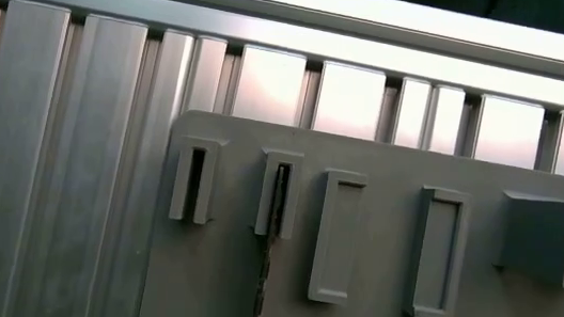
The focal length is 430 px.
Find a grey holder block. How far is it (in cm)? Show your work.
Location: (441, 232)
Endpoints: (414, 251), (462, 259)
Span in the image = sqrt((462 - 414)^2 + (259 - 251)^2) = 49 px
Actual span ≈ 2.1 cm
Depth = focal length * actual span / span in the image = 430 * 2.1 / 49 = 18.4 cm
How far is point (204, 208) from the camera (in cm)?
17.5
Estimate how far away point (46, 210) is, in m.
0.201
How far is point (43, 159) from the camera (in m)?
0.201
